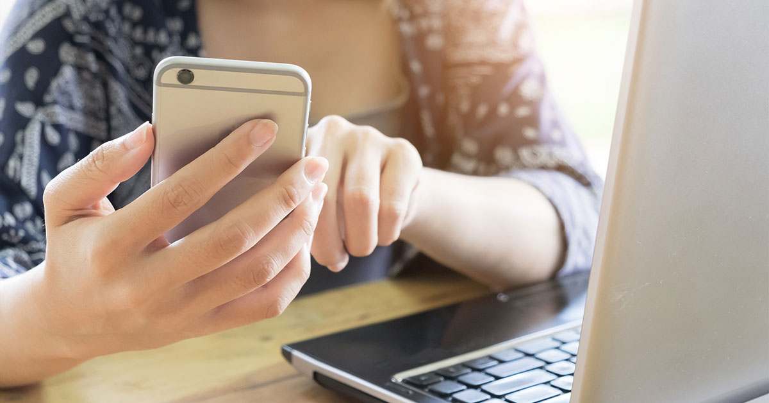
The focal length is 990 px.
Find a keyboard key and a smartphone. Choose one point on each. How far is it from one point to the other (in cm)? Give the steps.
Keyboard key: pixel (516, 382), depth: about 48.2 cm
Smartphone: pixel (220, 111), depth: about 42.8 cm
Offset in the image plane: about 18.5 cm
Depth offset = 48.2 - 42.8 = 5.4 cm
Straight-line distance = sqrt(offset in the image plane^2 + depth offset^2) = sqrt(18.5^2 + 5.4^2) = 19.3 cm
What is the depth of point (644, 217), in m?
0.382
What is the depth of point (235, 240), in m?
0.425
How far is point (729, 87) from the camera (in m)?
0.394
